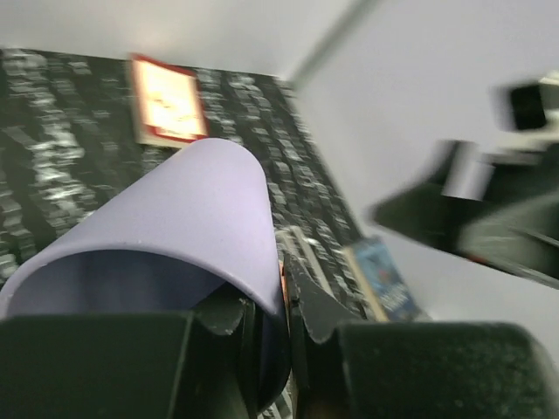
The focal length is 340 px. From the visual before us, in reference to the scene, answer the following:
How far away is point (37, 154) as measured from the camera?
49.0 cm

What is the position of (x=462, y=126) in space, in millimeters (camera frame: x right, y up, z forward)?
(385, 184, 717)

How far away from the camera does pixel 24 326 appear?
0.033 meters

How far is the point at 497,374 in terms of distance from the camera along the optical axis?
31 millimetres

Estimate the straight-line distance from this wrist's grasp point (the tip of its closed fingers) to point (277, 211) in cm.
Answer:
56.9

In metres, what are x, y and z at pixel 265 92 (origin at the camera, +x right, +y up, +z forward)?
(-0.041, 0.313, 0.882)

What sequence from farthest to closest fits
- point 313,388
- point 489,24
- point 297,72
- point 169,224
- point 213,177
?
point 297,72
point 489,24
point 213,177
point 169,224
point 313,388

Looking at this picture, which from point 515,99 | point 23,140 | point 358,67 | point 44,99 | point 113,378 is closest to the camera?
point 113,378

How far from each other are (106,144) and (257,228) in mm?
536

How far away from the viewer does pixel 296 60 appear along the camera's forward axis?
93.6cm

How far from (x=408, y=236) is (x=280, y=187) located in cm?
48.9

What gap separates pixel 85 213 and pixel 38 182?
74mm

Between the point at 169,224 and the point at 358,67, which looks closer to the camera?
the point at 169,224

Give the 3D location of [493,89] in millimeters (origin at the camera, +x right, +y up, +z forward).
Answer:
(420, 243, 664)

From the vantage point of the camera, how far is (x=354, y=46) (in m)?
0.855

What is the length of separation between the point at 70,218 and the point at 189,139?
0.255 metres

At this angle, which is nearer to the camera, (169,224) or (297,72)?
(169,224)

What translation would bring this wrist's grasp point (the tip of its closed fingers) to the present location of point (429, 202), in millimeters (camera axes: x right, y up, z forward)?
(129, 28, 141)

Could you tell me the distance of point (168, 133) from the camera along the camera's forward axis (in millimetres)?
620

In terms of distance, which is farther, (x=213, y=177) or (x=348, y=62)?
(x=348, y=62)

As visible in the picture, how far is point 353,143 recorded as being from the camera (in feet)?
2.993

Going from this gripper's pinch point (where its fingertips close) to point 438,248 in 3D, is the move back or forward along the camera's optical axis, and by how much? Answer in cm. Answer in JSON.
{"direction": "forward", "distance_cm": 14.7}

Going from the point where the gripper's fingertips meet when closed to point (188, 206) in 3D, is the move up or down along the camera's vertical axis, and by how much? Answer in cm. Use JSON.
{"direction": "up", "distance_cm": 2.1}

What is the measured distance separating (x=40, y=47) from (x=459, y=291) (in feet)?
3.166

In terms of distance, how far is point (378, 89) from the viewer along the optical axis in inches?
32.74

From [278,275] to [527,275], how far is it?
6.78 inches

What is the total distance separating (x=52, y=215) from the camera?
46.7 centimetres
